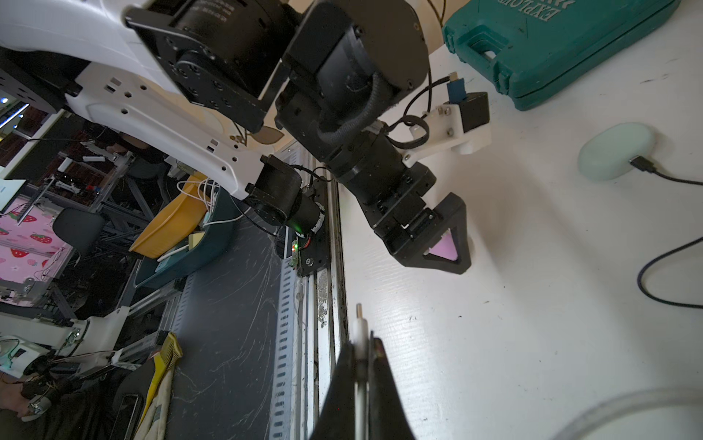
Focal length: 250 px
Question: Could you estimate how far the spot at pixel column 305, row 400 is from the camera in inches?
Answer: 12.9 in

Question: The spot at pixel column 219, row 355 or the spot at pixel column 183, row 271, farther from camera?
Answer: the spot at pixel column 183, row 271

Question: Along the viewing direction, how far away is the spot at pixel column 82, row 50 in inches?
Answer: 7.2 in

